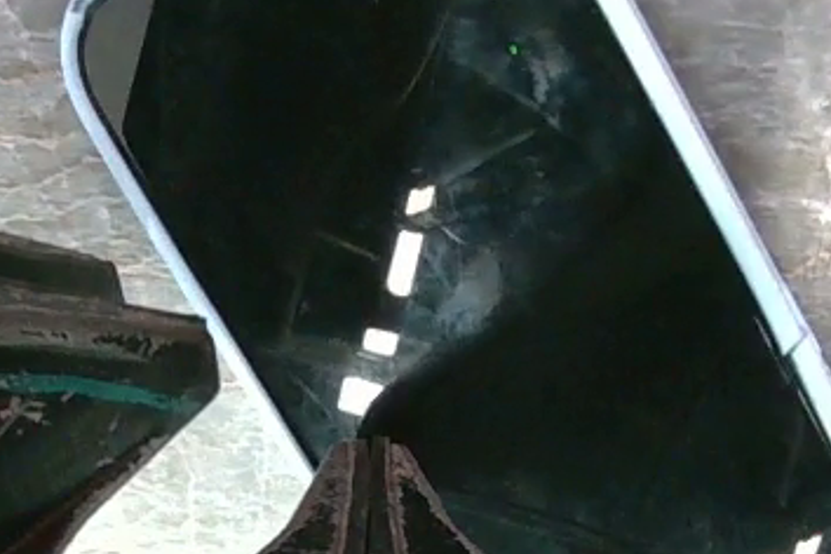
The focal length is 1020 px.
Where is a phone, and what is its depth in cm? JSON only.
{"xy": [379, 99], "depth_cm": 13.9}
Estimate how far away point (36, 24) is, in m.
0.16
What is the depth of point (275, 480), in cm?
17.5
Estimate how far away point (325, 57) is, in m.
0.14
